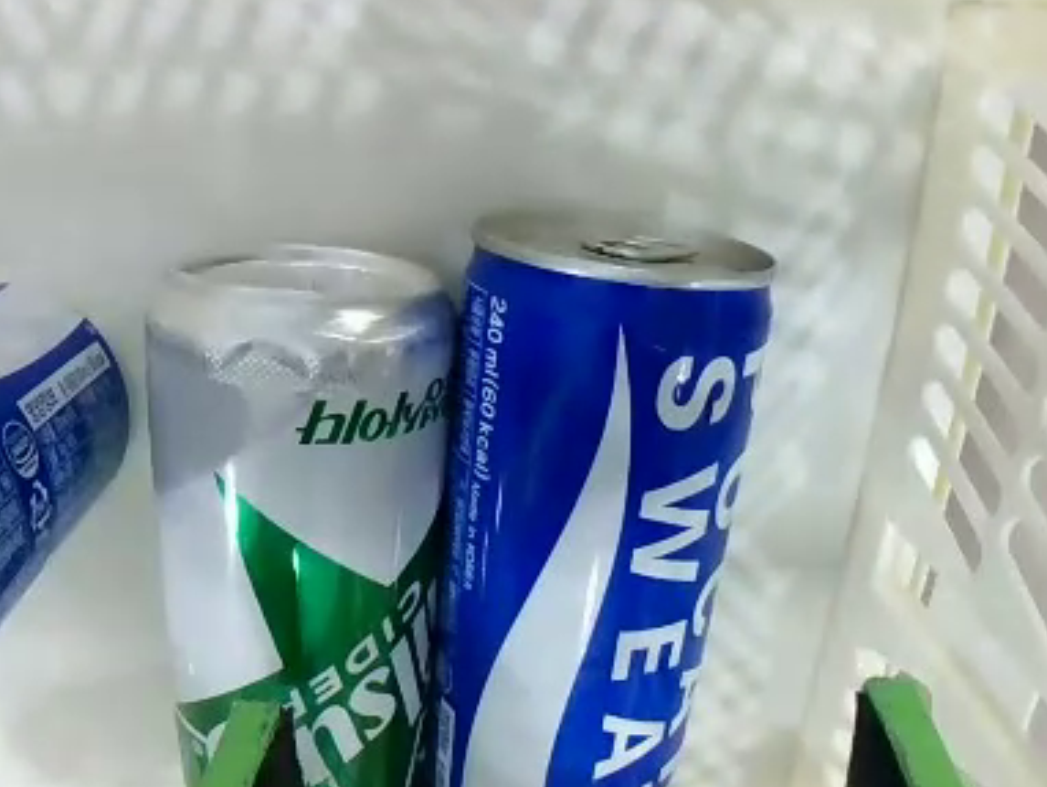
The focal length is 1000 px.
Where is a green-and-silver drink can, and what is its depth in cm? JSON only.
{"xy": [308, 574], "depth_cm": 15.4}
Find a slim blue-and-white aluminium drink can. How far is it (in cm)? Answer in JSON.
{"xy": [596, 563], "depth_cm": 15.5}
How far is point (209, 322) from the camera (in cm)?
14.6
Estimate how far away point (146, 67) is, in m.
0.165
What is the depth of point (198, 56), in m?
0.166
